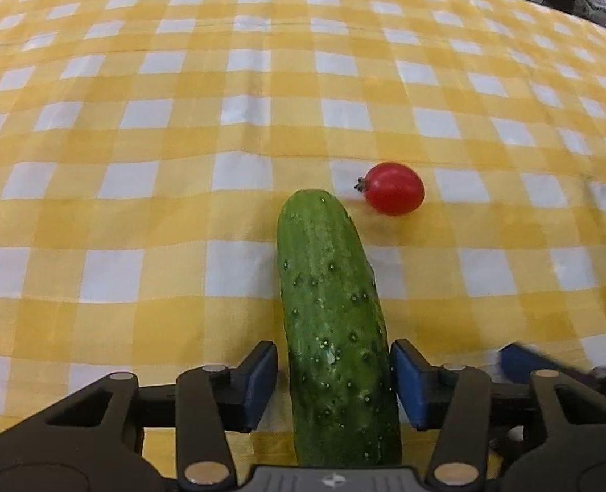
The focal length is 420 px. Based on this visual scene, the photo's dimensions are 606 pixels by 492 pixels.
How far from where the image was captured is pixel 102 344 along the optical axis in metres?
0.165

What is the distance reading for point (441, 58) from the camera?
31.1cm

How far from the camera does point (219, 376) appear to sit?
10.6 centimetres

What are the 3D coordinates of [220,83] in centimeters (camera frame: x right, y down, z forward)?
(-5.5, -10.6, 26.2)

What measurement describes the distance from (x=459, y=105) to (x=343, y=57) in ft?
0.302

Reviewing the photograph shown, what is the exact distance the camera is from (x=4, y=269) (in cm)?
17.7

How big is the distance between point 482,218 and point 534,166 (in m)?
0.073

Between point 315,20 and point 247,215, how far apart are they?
0.209 metres

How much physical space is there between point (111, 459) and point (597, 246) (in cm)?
27.4

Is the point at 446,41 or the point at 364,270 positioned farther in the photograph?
the point at 446,41

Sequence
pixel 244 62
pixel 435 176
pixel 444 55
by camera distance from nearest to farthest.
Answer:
pixel 435 176, pixel 244 62, pixel 444 55

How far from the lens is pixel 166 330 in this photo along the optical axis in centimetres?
17.1

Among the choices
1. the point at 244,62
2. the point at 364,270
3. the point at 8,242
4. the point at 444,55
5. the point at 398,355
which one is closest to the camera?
the point at 398,355

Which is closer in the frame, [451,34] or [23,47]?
[23,47]

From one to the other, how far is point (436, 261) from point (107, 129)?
203mm

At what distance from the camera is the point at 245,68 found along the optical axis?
0.273 m

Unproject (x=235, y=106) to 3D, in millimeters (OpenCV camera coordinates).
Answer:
(-42, -86, 250)

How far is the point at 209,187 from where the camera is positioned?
213 millimetres

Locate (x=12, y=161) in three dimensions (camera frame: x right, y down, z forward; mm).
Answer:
(-180, -52, 213)

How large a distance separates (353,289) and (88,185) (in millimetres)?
155

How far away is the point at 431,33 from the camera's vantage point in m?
0.332

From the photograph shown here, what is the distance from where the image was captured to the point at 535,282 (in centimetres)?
20.4

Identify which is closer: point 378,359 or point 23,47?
point 378,359
